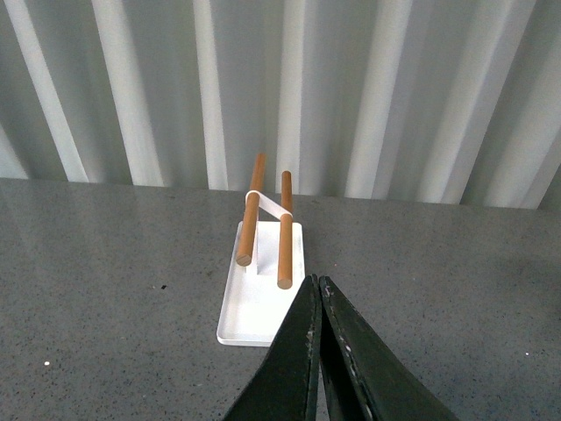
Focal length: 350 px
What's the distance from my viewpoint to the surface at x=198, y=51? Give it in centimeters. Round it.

It's 57 centimeters away.

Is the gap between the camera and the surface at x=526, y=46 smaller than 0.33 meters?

no

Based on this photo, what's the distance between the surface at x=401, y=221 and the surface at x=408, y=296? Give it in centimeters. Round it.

Just about 20 centimeters.

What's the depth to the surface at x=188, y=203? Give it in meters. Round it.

Depth: 0.67 meters.

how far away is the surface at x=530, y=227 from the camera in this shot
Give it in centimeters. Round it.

About 66 centimeters from the camera.

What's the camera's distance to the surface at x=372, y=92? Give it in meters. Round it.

Estimated at 0.60 meters.

